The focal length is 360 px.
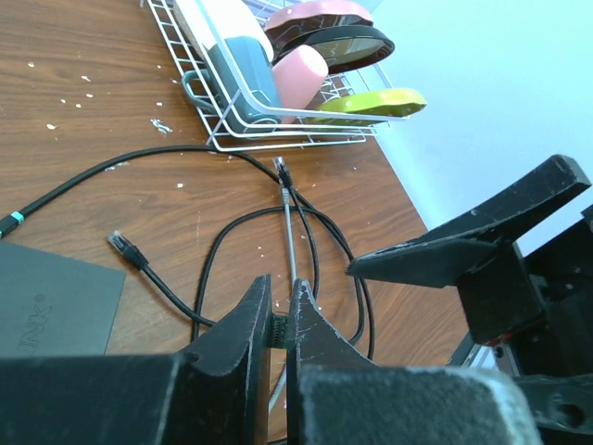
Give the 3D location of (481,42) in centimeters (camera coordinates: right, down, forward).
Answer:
(34.8, -35.6, 69.5)

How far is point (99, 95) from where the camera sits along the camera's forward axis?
399mm

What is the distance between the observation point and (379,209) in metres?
0.69

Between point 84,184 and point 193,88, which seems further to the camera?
point 193,88

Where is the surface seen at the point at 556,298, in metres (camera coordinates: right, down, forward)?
(0.128, 0.037, 0.180)

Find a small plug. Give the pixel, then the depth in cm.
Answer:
(276, 331), 12.4 cm

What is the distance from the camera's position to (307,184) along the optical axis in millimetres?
572

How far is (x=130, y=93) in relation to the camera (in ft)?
1.40

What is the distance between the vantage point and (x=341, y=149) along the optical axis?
692mm

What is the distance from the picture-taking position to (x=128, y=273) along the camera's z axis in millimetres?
334

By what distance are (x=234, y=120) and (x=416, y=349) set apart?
43.4 centimetres

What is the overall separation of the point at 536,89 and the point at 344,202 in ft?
1.36

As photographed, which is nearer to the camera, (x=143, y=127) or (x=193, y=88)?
(x=143, y=127)

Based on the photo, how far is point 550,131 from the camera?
2.142 feet

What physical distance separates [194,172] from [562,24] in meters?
0.67

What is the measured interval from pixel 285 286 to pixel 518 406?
0.42 metres

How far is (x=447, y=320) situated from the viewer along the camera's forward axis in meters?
0.67

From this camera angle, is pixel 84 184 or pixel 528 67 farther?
pixel 528 67

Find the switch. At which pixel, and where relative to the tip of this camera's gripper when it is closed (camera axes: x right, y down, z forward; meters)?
(46, 298), offset (-0.181, 0.029, 0.115)
